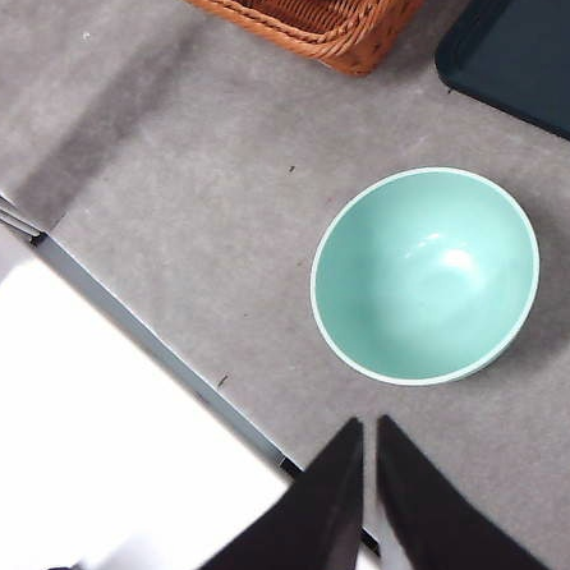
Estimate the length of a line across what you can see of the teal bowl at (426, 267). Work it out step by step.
Actual size ≈ 11.3 cm
Edges: (312, 276), (537, 276)
Size in the image = 537 - 312 = 225 px
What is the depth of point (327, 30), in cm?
43.9
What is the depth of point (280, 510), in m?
0.08
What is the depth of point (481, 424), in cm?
31.3
